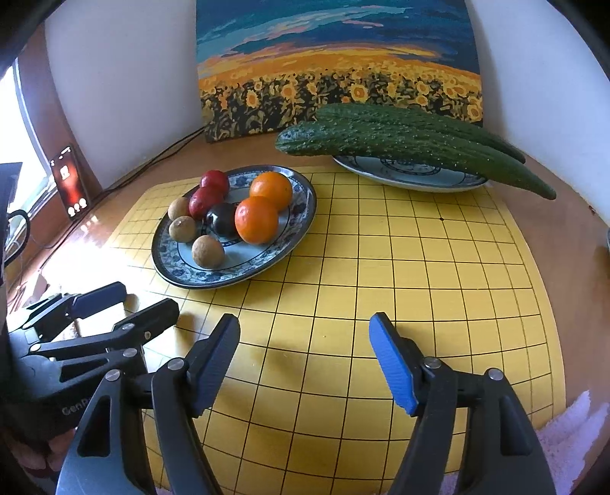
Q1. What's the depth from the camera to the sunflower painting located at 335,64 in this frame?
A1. 0.268 m

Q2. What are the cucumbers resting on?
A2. A plate

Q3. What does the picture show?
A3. Black gripper jaws reach over a yellow grid mat on a table, with a plate of small round fruits, a plate of long green cucumbers and a painting behind.

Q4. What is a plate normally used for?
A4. It is used for holding or serving food.

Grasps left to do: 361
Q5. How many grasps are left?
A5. There are 361 grasps left to do.

